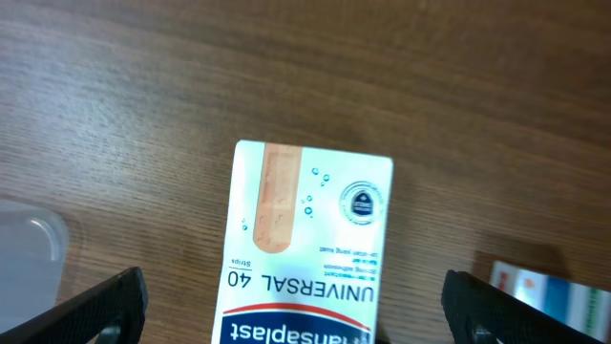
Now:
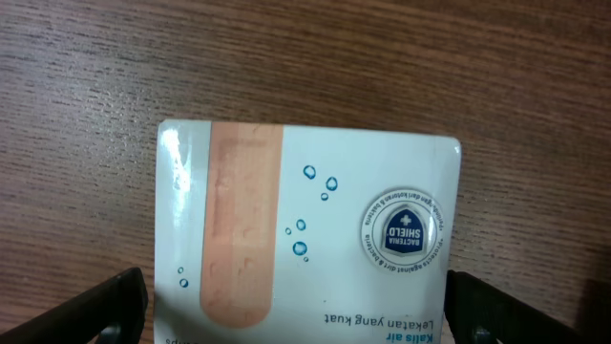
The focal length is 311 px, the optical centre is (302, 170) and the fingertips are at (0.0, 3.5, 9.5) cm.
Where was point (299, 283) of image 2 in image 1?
[307, 229]
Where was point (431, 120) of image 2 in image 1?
[384, 150]
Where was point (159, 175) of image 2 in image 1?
[235, 169]
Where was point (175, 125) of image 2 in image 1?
[246, 143]
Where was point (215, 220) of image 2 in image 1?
[264, 194]
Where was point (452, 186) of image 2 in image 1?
[388, 182]
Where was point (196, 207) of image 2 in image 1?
[254, 187]
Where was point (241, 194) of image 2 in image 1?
[278, 181]
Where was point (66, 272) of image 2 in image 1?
[150, 235]
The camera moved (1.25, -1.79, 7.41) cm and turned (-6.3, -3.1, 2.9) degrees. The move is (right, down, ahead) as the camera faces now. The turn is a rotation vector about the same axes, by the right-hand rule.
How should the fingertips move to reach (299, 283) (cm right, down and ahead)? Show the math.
Match in image 1: (307, 229)
Lens distortion: small
With the camera's turn undone = (307, 229) rotated by (6.3, 3.1, -2.9) degrees = (326, 194)
Disparity in y = 194 − 283 = -89 px
Pixels from centre = 194 − 170 = 24 px
Depth = (focal length × move down − pixels from centre × move ahead) ÷ disparity = (311 × (-1.79) − 24 × 7.41) ÷ (-89) = (-556.69 − 177.84) ÷ (-89) = -734.53 ÷ (-89) = 8.3 cm
Right of the camera = (x − centre x) × depth ÷ focal length = (299 − 302) × 8.3 ÷ 311 = -0.1 cm
Down from the camera = (y − centre y) × depth ÷ focal length = (283 − 170) × 8.3 ÷ 311 = 3.0 cm
From the fingertips = (right, down, depth) − fingertips = (-0.1, 3.0, 8.3) − (0.0, 3.5, 9.5) = (-0.1, -0.5, -1.2) cm
Would the fingertips close on that exact spot? yes
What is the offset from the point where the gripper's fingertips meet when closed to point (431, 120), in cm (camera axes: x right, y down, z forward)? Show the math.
Match in image 1: (384, 150)
Lens distortion: small
With the camera's turn undone = (384, 150) rotated by (6.3, 3.1, -2.9) degrees = (402, 110)
Disparity in x = 402 − 431 = -29 px
Pixels from centre = 402 − 302 = 100 px
Depth = (focal length × move right − pixels from centre × move ahead) ÷ disparity = (311 × 1.25 − 100 × 7.41) ÷ (-29) = (388.75 − 741) ÷ (-29) = -352.25 ÷ (-29) = 12.1 cm
Right of the camera = (x − centre x) × depth ÷ focal length = (431 − 302) × 12.1 ÷ 311 = 5.0 cm
Down from the camera = (y − centre y) × depth ÷ focal length = (120 − 170) × 12.1 ÷ 311 = -1.9 cm
From the fingertips = (right, down, depth) − fingertips = (5.0, -1.9, 12.1) − (0.0, 3.5, 9.5) = (5.0, -5.4, 2.6) cm
Would the fingertips close on that exact spot? no
